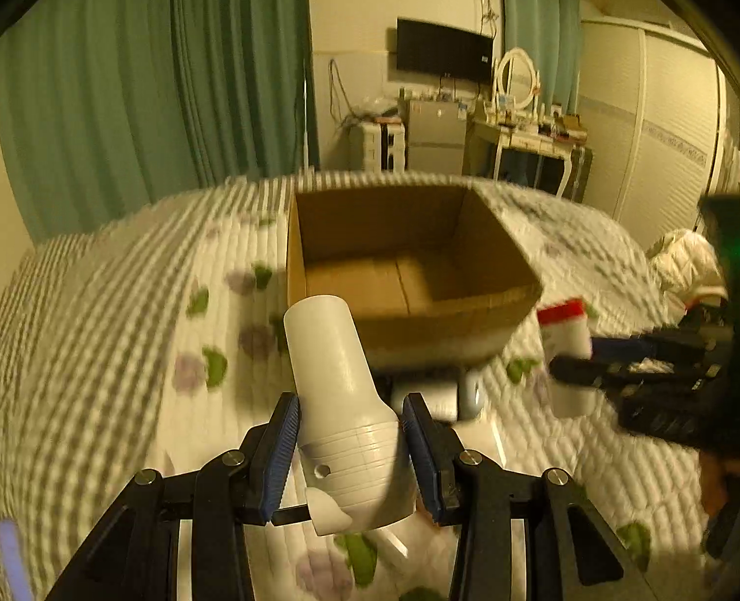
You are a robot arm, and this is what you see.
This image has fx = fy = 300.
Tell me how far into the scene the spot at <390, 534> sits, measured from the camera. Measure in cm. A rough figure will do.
18 centimetres or so.
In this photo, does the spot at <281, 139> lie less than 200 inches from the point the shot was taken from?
Yep
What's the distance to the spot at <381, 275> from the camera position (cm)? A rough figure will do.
Roughly 39 centimetres from the viewpoint.
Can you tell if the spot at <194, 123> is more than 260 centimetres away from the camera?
Nope
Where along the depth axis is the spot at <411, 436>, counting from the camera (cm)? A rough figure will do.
Looks like 10 centimetres.
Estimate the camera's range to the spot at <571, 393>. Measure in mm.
It's roughly 152 millimetres from the lens.
